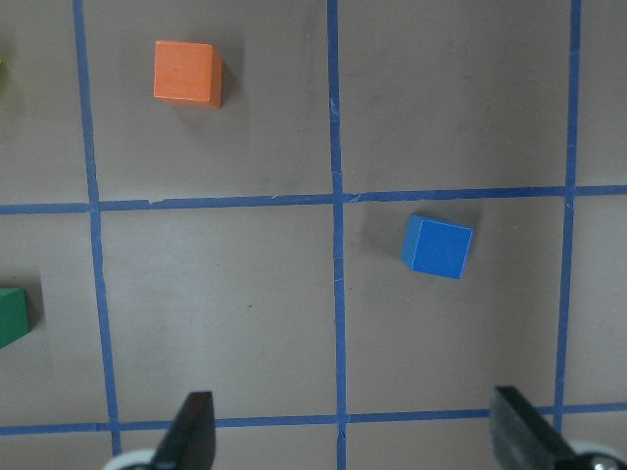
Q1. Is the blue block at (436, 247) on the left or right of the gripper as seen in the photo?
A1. Right.

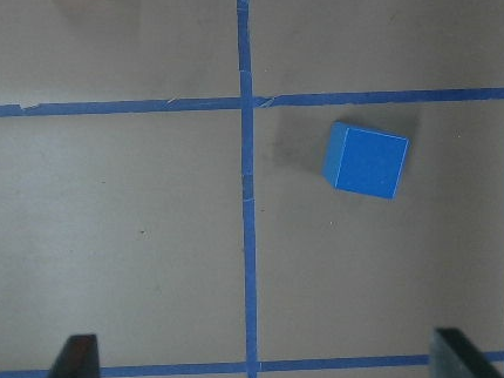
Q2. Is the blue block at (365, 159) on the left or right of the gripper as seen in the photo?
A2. Right.

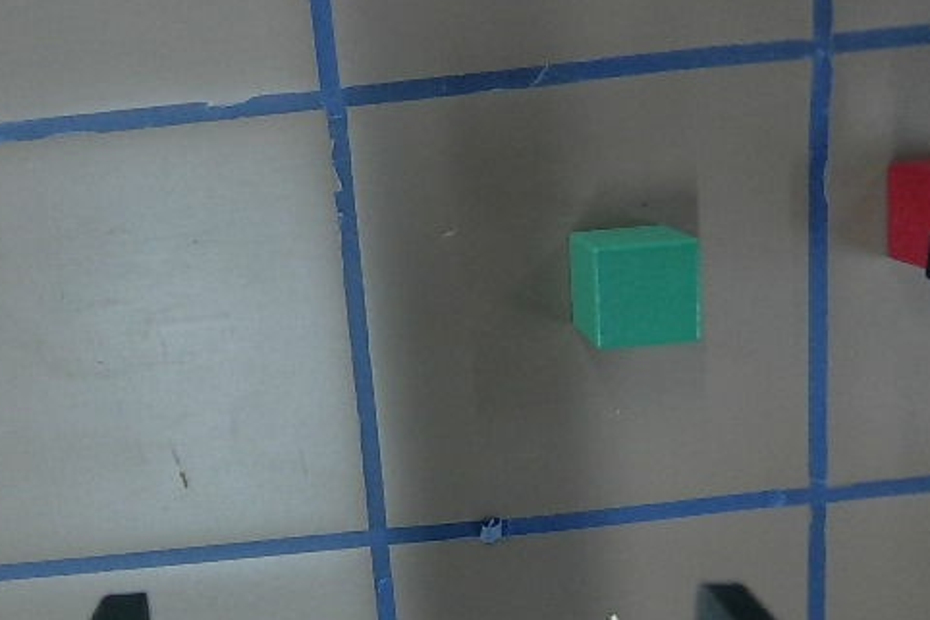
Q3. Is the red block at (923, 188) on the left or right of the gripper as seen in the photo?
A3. Right.

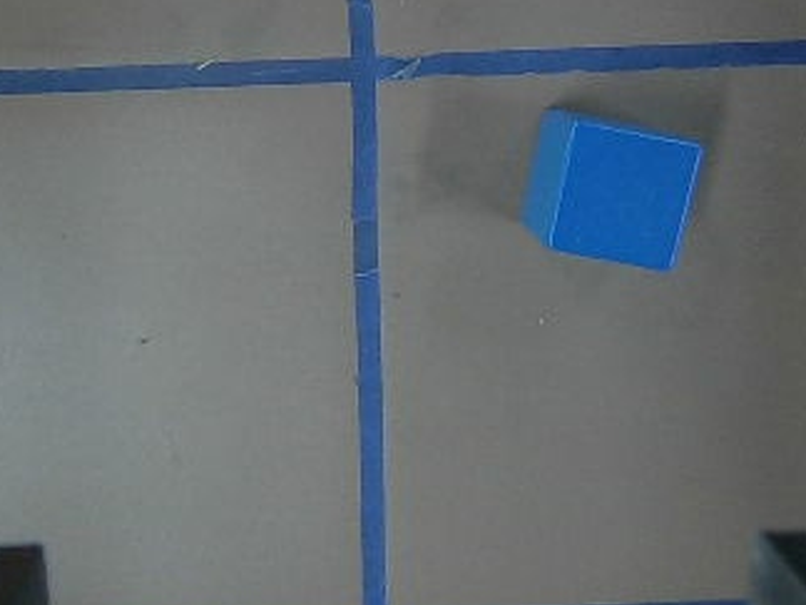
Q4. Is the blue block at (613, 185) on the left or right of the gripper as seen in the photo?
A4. Right.

